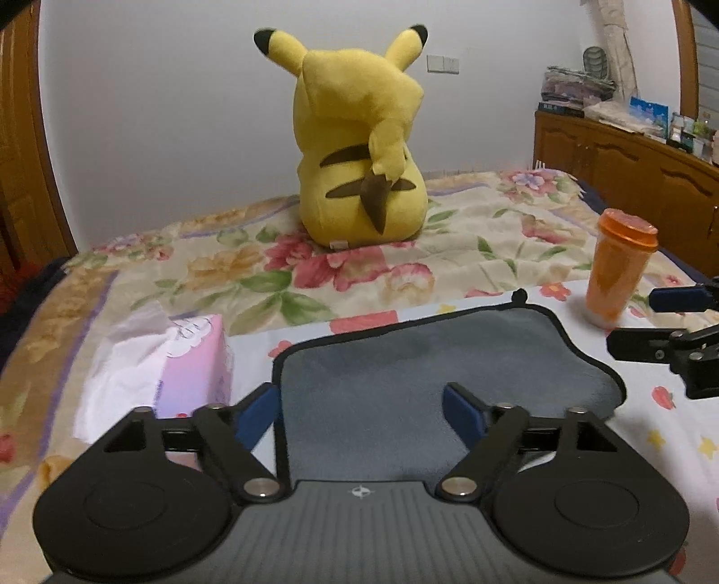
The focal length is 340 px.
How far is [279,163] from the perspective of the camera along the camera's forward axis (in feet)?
4.547

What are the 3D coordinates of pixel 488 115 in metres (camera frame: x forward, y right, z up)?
(1.449, 0.654, 1.030)

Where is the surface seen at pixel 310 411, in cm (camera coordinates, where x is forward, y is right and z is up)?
(26.0, -4.3, -8.1)

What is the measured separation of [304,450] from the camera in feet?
0.733

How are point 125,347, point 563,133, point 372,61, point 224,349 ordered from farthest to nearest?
point 563,133 > point 372,61 > point 224,349 > point 125,347

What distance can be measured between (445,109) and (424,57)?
293 mm

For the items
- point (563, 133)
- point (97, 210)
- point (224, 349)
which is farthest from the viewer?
point (563, 133)

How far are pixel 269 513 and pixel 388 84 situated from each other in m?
0.531

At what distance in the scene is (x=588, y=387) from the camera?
24.1 centimetres

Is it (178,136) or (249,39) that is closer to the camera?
(249,39)

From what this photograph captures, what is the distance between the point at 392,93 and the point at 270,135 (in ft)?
3.570

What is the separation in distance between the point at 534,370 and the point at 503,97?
1.736 meters

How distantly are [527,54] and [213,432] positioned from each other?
6.744 feet

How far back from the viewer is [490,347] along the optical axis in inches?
12.27

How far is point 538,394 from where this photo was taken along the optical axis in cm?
25.0

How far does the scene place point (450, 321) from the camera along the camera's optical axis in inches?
13.99

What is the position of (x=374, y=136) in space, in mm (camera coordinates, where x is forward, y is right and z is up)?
(458, 16, 264)

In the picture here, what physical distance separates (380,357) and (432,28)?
64.63 inches

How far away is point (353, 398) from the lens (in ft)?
0.891

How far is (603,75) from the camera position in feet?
3.801

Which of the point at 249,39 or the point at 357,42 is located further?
the point at 357,42

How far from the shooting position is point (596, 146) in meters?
1.141

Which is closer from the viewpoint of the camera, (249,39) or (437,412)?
(437,412)
